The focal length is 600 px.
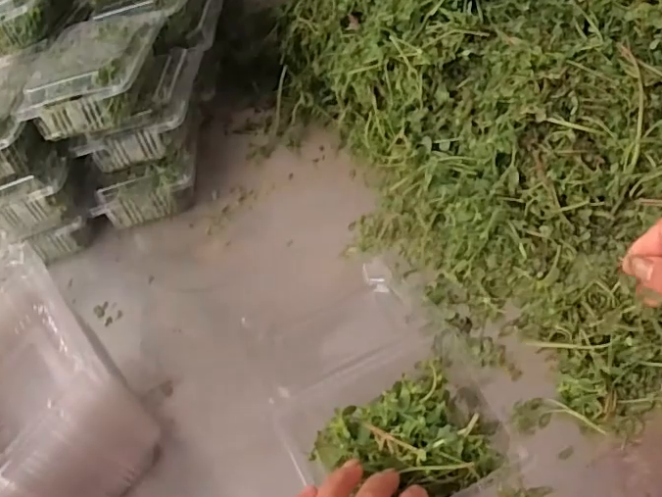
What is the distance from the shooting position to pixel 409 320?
1.534ft

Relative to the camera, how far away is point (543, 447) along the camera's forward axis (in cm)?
37.3

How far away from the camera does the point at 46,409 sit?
1.014ft

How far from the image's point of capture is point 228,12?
2.399ft

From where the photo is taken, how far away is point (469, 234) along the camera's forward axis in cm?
50.2
